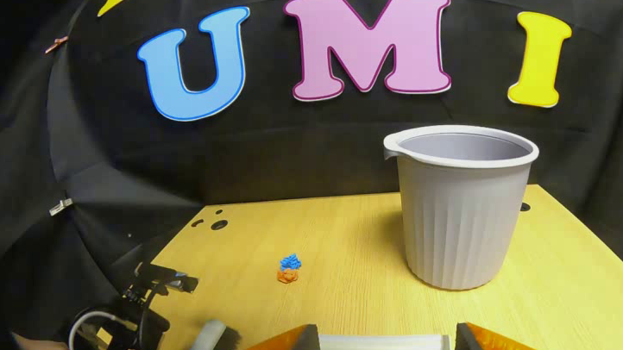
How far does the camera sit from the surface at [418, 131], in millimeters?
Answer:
It's about 403 millimeters away.
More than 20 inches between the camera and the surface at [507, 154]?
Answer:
no
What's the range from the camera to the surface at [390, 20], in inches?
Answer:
18.4 inches.
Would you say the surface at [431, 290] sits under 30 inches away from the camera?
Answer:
yes
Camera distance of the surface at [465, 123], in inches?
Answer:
21.4 inches, roughly.
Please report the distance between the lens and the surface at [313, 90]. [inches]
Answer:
About 22.8 inches.
